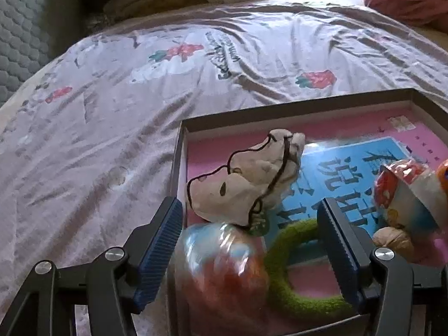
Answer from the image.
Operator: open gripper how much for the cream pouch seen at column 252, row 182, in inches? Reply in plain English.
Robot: To grasp the cream pouch seen at column 252, row 182, the gripper must open about 1.8 inches.
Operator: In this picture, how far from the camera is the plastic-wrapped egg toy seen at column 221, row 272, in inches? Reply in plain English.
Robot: Seen from the camera, the plastic-wrapped egg toy seen at column 221, row 272 lies at a depth of 4.7 inches.
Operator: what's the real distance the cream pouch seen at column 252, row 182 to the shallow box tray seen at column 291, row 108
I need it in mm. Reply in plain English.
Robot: The direct distance between the cream pouch seen at column 252, row 182 and the shallow box tray seen at column 291, row 108 works out to 152 millimetres.
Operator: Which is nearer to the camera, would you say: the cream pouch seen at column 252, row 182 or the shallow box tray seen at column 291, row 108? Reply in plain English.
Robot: Measured from the camera, the closer of the cream pouch seen at column 252, row 182 and the shallow box tray seen at column 291, row 108 is the cream pouch.
